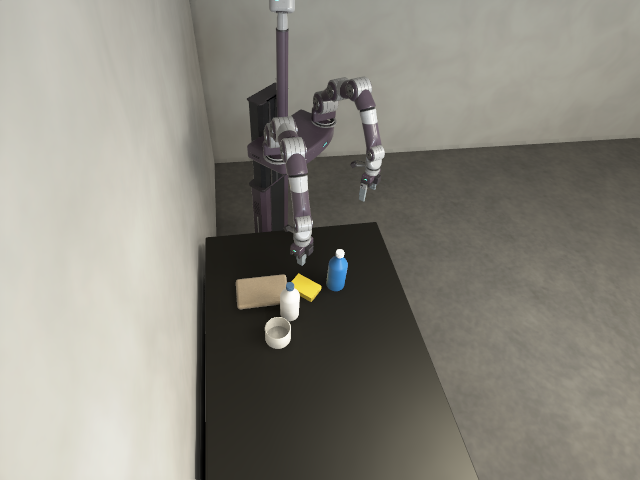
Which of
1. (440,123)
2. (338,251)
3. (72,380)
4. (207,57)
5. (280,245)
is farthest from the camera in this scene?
(440,123)

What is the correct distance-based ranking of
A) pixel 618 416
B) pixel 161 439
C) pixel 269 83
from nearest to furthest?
pixel 161 439 → pixel 618 416 → pixel 269 83

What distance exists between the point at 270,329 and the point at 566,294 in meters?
2.440

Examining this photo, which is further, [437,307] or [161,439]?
[437,307]

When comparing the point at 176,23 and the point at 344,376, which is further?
the point at 176,23

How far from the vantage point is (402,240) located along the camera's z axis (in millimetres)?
3248

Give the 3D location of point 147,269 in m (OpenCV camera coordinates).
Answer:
(-0.409, 0.070, 0.957)

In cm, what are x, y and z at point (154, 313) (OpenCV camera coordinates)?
(-40.3, 17.9, 98.4)

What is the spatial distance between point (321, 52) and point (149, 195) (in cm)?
258.4

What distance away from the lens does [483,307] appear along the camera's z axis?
285.6 cm

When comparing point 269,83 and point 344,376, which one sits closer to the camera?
point 344,376

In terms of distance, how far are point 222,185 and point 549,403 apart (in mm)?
2901

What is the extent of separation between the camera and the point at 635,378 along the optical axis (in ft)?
8.403

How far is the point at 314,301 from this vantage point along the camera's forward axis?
1723mm

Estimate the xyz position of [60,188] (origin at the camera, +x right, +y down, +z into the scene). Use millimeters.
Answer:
(-349, -69, 543)

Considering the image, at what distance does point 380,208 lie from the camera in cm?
349.0

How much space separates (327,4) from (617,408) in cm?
327.2

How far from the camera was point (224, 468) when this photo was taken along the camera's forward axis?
4.185 feet

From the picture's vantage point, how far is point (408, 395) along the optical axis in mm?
1473

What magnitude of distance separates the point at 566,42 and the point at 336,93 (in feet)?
9.604

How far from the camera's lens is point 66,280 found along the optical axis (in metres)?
0.534

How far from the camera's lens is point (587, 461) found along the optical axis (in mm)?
2207

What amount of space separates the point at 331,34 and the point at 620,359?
10.028ft
